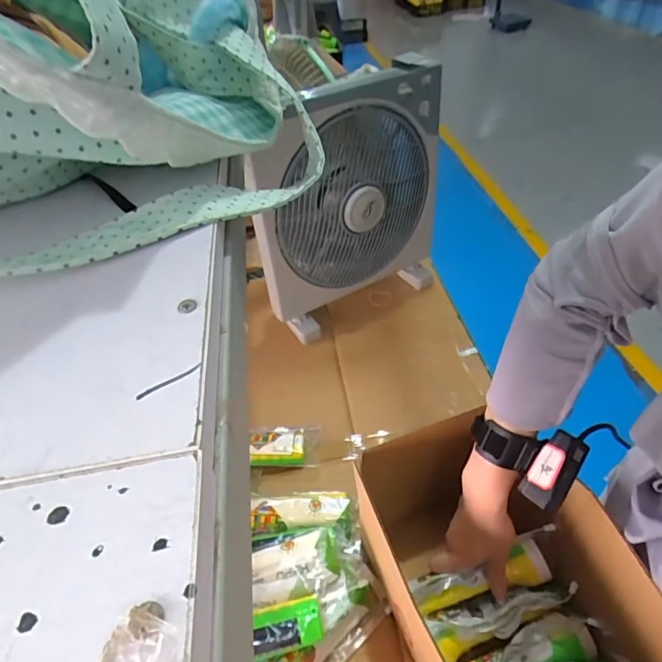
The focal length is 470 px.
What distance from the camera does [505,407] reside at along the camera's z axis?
43.4 cm

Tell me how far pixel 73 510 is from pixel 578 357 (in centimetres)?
40.0

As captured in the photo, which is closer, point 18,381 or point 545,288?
point 18,381

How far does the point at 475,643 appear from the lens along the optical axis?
491 millimetres

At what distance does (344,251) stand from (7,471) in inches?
30.27

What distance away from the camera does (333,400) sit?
0.800 m

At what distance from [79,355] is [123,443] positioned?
0.050m

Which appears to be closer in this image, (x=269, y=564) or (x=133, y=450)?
(x=133, y=450)

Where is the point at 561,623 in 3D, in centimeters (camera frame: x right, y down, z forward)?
(23.8, 30.2, 48.5)

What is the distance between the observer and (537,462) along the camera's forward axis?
16.79 inches

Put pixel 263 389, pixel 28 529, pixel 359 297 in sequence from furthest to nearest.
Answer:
pixel 359 297, pixel 263 389, pixel 28 529

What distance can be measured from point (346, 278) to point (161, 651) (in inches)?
32.93

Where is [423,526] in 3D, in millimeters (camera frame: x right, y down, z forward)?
(119, 252, 605)

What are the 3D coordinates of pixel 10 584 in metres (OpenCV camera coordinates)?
(-0.077, 0.061, 0.113)

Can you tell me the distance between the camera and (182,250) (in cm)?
21.6

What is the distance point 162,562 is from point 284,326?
81.7 cm

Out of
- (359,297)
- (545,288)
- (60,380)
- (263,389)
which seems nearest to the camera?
(60,380)

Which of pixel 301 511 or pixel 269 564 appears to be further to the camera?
pixel 301 511

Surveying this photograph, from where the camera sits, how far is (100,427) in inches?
5.69

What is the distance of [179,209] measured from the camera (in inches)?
9.07

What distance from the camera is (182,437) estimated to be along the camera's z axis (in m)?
0.139

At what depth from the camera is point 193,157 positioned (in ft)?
0.775

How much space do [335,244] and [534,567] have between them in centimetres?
57.5
